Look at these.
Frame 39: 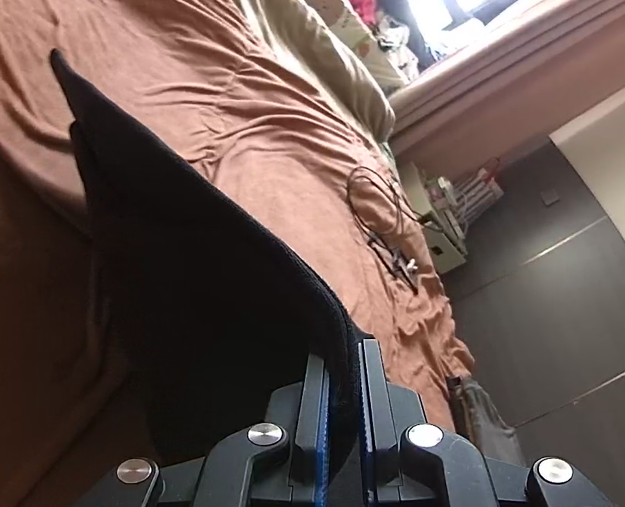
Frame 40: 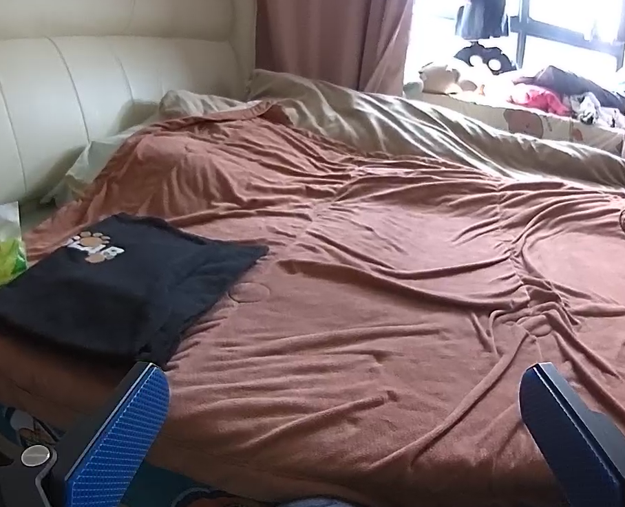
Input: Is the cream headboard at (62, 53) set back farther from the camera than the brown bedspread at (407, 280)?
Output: Yes
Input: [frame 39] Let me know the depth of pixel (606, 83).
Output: 1.687 meters
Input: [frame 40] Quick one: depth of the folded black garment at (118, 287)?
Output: 0.461 meters
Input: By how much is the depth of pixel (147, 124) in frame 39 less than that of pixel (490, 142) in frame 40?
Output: 0.874 meters
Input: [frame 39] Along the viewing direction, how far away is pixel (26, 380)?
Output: 0.216 meters
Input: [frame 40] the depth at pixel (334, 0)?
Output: 1.612 meters
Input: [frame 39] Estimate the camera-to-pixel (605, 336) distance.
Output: 1.403 meters
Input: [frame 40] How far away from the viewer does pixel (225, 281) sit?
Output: 0.537 meters
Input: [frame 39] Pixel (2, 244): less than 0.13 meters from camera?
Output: No
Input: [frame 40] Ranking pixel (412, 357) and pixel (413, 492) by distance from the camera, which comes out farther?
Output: Pixel (412, 357)
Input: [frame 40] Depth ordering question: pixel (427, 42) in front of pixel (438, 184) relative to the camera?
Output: No
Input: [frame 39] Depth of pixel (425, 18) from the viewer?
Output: 1.921 meters
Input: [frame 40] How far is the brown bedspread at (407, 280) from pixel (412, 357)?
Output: 0.190 meters
